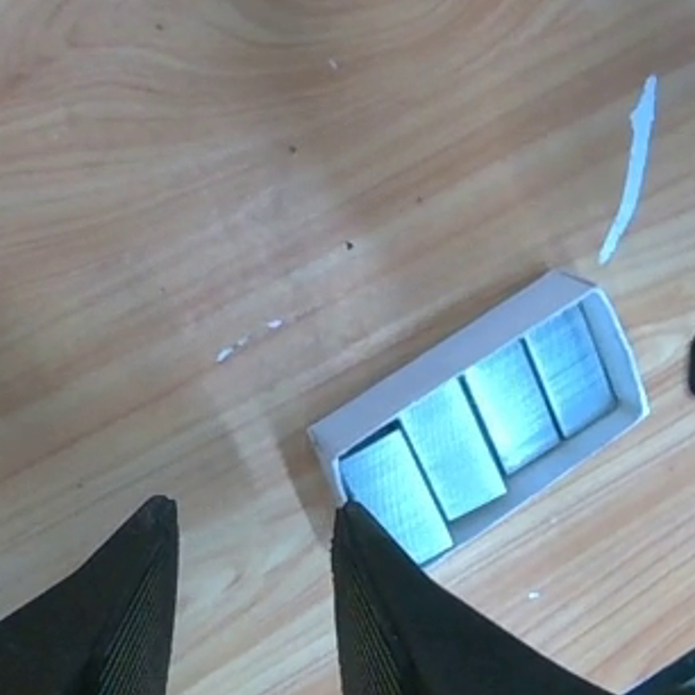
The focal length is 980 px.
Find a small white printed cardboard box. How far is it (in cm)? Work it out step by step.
Position in the image: (475, 425)
Endpoints: (438, 346), (535, 494)
Apparent size = √((535 − 438)² + (494 − 346)²) = 177 px
True size ≈ 3.3 cm
Distance from the camera = focal length × true size ÷ apparent size = 980 × 3.3 ÷ 177 = 18.3 cm
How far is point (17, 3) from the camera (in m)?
0.140
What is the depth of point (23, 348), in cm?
15.4
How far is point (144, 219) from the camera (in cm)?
15.4
